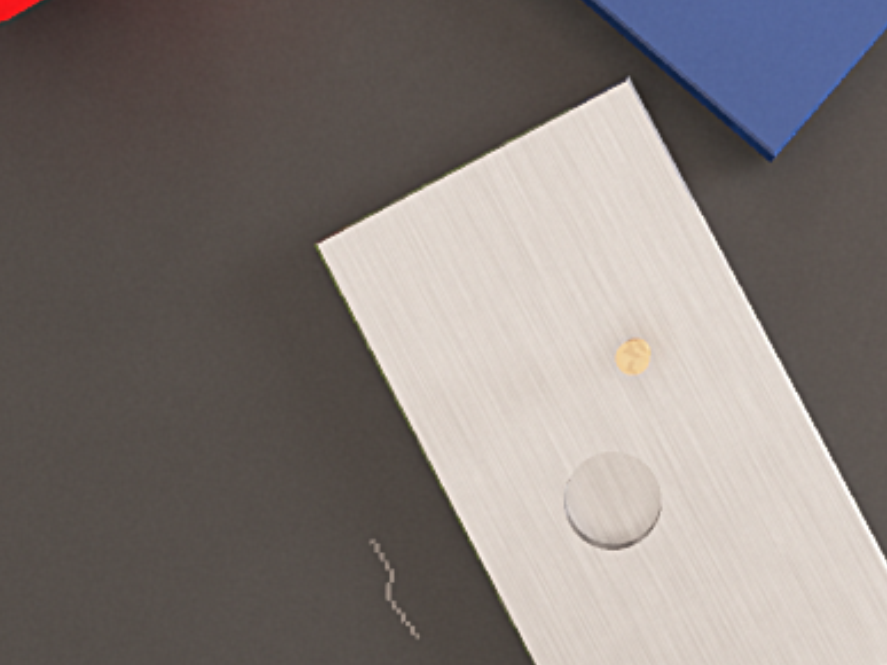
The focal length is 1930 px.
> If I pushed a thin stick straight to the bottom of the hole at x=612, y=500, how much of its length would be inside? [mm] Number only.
7
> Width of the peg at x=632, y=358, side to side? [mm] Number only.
4
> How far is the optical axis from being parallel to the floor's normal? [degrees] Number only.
6
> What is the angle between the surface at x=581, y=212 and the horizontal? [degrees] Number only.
0
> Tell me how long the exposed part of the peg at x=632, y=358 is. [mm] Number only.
44
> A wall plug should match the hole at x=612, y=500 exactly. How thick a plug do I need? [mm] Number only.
14
